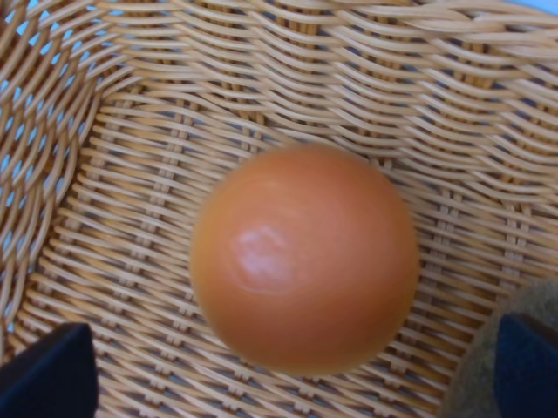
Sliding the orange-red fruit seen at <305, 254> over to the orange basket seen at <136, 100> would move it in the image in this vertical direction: up.
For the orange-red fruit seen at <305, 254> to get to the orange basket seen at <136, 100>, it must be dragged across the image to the left.
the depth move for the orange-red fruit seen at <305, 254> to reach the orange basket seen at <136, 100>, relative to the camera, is farther
